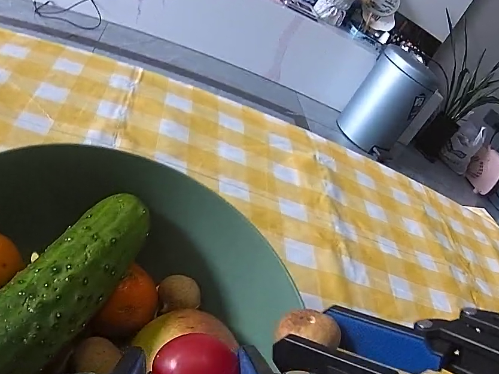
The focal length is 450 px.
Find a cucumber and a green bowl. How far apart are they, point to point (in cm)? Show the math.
Cucumber: pixel (50, 293), depth ≈ 17.8 cm
Green bowl: pixel (211, 221), depth ≈ 25.7 cm
Gap across the image ≈ 7.7 cm
Depth gap = 25.7 − 17.8 = 7.9 cm
Distance = √(gap across the image² + depth gap²) = √(7.7² + 7.9²) = 11.0 cm
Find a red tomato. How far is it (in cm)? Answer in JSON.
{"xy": [194, 370], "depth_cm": 14.9}
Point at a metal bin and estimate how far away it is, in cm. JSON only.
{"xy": [388, 96], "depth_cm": 147.3}
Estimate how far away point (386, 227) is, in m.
0.483
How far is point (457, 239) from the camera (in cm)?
55.7
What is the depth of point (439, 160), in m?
1.984
